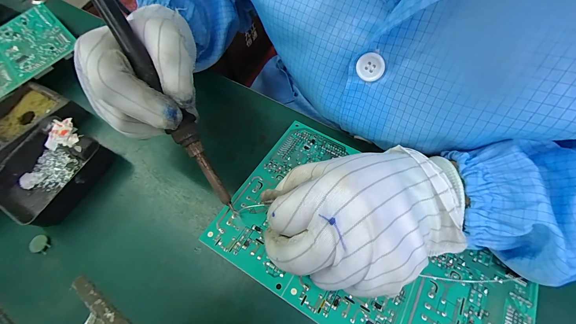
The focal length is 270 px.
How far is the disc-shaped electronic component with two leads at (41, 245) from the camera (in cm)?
25.5
